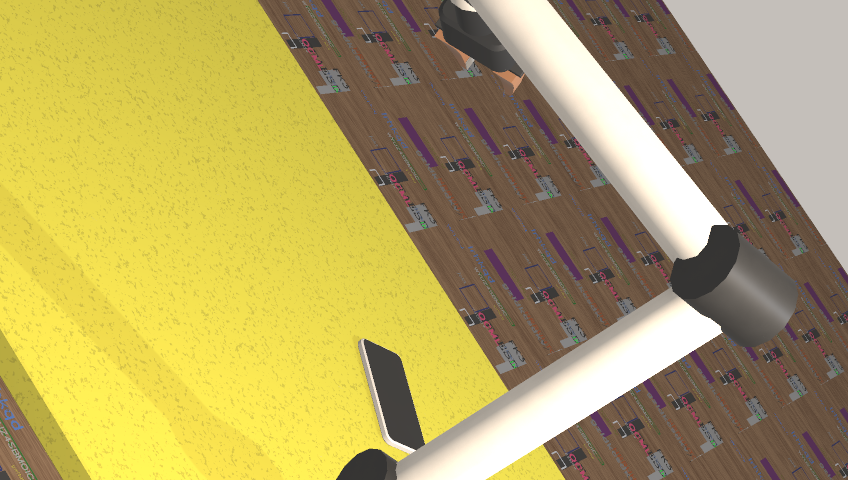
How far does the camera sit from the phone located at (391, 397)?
8.5 ft.
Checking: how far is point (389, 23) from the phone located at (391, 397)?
9.3 ft.
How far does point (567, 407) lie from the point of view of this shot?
7.0 ft.
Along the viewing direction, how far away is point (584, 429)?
16.1 ft.
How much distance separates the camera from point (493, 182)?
17.4 ft.
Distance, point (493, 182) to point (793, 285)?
10.6 ft.
